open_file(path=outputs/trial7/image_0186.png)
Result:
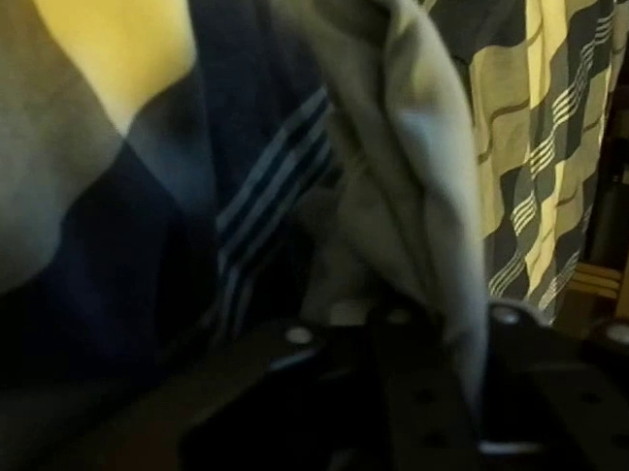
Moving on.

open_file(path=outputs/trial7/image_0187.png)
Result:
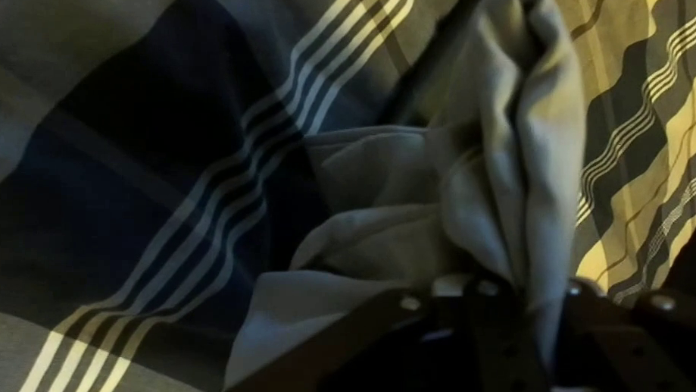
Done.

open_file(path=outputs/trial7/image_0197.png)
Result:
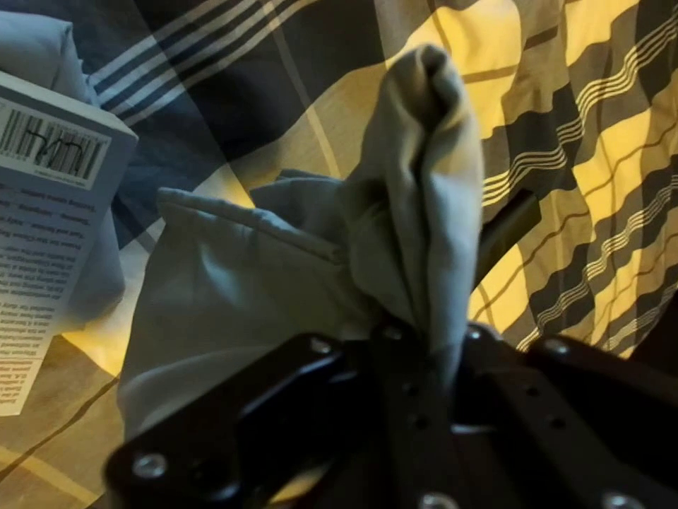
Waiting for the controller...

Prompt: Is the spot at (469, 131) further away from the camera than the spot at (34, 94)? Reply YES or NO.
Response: NO.

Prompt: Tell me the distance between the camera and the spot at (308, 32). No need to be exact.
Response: ~36 centimeters.

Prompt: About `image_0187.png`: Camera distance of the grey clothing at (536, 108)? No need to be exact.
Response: ~11 centimeters.

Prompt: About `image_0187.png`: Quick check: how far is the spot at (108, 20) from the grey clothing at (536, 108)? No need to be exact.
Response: ~16 centimeters.

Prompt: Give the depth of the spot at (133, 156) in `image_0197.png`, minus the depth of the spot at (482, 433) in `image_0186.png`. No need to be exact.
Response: 19 centimeters.

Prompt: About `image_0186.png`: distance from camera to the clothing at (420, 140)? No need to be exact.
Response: ~12 centimeters.

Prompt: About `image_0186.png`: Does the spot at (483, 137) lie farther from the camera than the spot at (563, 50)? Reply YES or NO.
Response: NO.

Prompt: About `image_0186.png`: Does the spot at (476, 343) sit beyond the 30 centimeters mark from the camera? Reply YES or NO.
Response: NO.

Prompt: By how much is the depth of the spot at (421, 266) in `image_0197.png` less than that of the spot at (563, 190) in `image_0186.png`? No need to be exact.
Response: 65 centimeters.

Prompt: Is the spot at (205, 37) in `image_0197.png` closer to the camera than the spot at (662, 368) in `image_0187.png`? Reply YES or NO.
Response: NO.

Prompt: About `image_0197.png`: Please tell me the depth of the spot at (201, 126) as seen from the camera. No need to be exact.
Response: ~34 centimeters.

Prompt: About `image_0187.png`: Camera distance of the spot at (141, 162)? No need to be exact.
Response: ~23 centimeters.

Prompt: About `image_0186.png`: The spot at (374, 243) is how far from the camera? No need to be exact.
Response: ~14 centimeters.

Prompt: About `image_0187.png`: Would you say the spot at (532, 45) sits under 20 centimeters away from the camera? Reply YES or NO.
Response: YES.

